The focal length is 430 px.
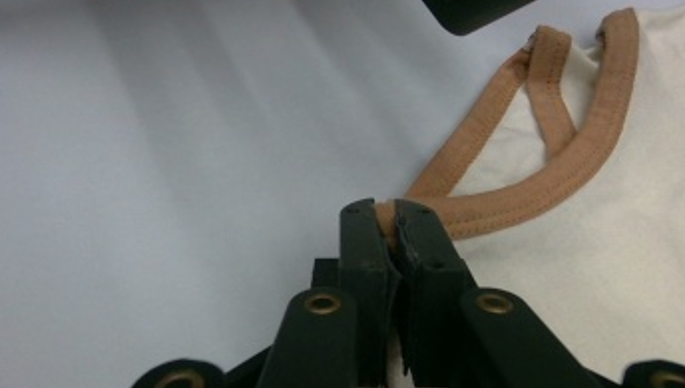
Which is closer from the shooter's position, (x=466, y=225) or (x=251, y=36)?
(x=466, y=225)

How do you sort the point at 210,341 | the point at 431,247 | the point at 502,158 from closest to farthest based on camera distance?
the point at 431,247 → the point at 210,341 → the point at 502,158

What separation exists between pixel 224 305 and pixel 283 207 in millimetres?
33

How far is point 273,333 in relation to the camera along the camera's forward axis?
11.6cm

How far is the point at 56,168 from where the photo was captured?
0.137m

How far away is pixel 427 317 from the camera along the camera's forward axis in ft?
0.250

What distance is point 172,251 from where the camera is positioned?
126mm

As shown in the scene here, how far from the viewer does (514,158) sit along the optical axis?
14.4 cm

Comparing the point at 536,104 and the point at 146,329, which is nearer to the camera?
the point at 146,329

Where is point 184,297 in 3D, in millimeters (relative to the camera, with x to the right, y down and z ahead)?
(-44, 29, 120)

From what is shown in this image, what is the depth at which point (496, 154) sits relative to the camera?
5.69 inches

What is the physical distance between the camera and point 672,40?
0.171 meters

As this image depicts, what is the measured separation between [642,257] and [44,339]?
0.172 meters

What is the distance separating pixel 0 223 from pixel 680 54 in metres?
0.244

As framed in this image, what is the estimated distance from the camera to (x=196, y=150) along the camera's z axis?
14.1cm

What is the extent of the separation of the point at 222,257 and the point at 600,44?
0.154 m

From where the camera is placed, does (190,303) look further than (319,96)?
No

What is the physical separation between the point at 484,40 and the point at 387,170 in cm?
7.1

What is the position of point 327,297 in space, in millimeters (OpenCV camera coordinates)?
(-3, 18, 73)

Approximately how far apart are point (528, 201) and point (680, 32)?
0.364 feet

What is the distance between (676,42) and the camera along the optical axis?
0.171 metres

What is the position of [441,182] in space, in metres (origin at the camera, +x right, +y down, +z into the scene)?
(0.031, -0.004, 0.138)

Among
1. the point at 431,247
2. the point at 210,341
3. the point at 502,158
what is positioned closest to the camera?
the point at 431,247
